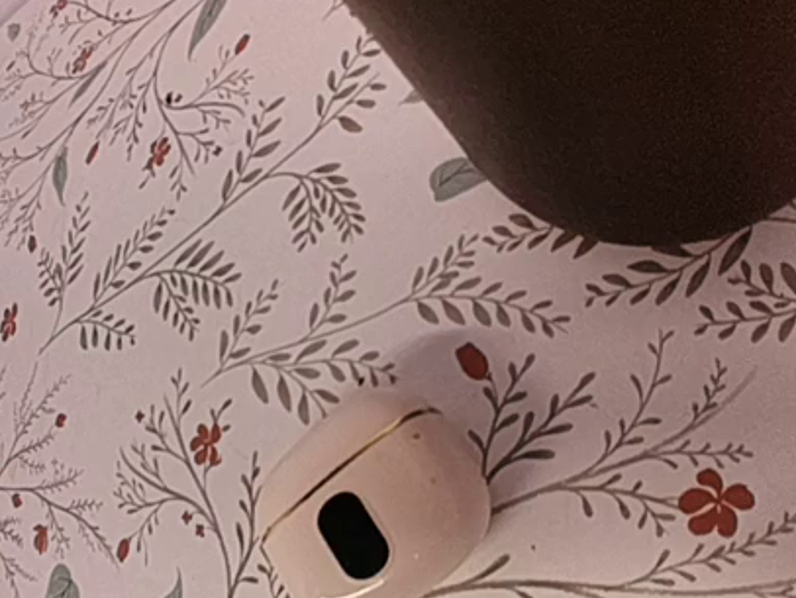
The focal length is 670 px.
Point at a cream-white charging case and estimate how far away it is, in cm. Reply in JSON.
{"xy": [373, 506], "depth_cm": 13.5}
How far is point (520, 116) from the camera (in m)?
0.10
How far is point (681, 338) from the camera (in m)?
0.13
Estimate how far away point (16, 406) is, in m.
0.26
